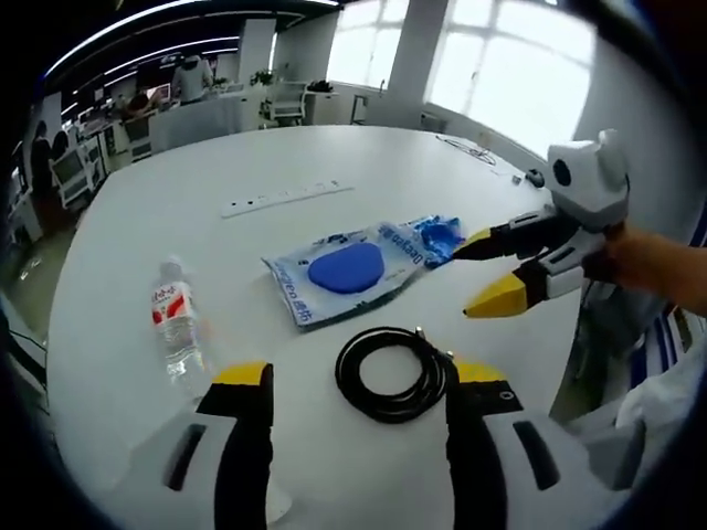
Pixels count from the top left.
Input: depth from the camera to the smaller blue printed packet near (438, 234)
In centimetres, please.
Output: 40.7cm.
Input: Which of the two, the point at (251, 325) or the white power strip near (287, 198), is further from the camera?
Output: The white power strip near (287, 198).
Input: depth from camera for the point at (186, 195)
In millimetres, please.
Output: 388mm.
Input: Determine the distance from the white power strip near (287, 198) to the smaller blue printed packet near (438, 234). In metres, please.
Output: 0.295m.
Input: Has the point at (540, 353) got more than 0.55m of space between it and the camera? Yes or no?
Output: No.
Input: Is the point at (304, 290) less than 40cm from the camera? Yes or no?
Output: Yes.
